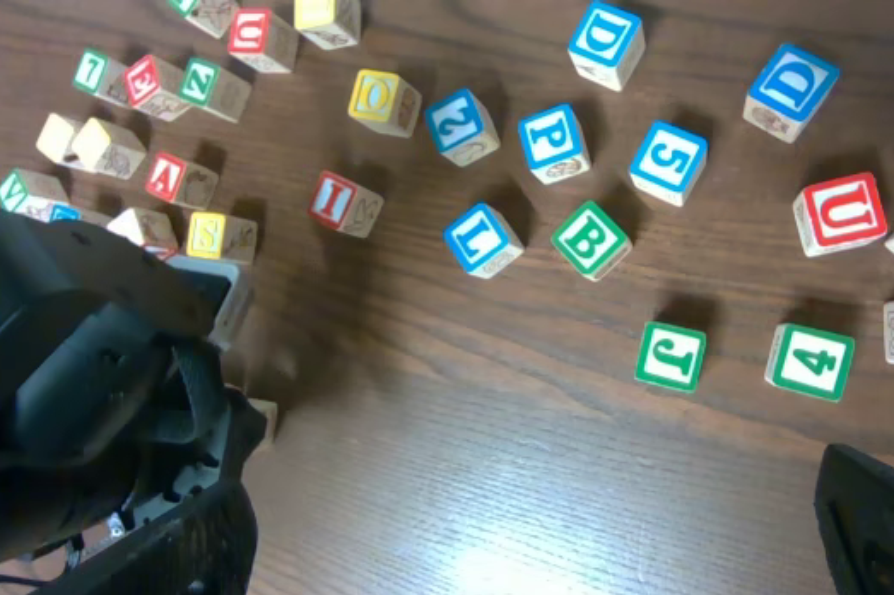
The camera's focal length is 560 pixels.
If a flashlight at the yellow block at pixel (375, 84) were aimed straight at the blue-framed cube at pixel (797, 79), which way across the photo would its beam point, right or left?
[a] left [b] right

[b]

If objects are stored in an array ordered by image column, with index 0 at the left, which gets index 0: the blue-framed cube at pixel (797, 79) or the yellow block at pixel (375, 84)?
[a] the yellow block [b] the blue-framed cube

[a]

